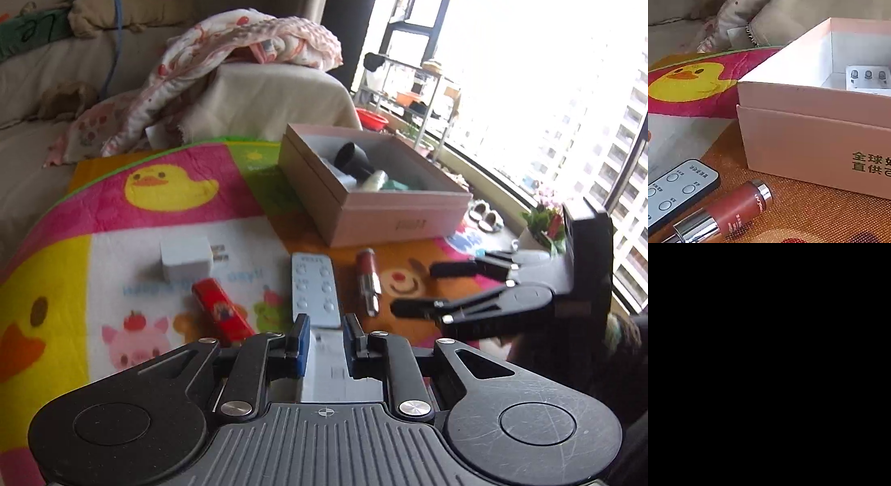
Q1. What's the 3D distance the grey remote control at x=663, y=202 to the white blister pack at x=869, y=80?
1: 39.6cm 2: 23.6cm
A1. 2

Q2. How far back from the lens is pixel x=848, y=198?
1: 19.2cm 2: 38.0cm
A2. 1

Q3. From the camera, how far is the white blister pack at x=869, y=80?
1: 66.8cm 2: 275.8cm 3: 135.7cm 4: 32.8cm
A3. 4

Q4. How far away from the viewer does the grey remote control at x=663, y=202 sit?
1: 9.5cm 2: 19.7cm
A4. 2

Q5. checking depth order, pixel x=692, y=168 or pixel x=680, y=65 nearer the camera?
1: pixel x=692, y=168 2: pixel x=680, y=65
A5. 1

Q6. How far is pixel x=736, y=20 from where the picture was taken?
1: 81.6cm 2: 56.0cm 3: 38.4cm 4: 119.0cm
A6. 2

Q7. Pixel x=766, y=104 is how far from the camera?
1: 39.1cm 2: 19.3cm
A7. 2

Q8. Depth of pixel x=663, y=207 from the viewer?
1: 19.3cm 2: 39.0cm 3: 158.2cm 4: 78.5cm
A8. 1

